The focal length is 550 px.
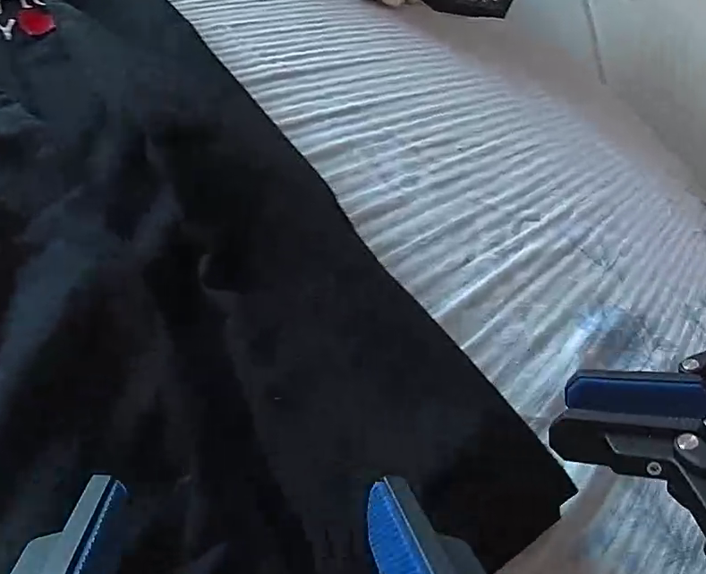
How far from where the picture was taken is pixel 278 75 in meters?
0.318

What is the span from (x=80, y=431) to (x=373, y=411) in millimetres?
98

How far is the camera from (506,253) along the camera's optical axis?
287 millimetres

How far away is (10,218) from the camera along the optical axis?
18.4 cm

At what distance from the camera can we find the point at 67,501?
0.435ft

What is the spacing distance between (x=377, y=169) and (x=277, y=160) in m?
0.064

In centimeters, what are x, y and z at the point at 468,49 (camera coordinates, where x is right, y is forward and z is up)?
(10.9, 45.3, 21.0)

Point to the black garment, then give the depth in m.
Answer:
(72, 295), 0.173 m

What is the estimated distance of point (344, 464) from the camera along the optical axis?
0.562ft

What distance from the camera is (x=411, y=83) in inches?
14.49

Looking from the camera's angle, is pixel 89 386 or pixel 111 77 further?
pixel 111 77

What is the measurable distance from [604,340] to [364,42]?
26.6cm

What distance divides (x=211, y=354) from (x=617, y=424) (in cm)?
14.5

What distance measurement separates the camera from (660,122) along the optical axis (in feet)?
2.194

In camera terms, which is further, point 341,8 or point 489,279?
point 341,8

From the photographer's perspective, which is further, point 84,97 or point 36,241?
point 84,97

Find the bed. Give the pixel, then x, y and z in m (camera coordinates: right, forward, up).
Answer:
(474,115), at (0.089, 0.373, 0.121)

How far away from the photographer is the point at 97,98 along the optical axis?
0.240m

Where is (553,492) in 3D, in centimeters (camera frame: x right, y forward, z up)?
(8.1, 19.5, -7.6)
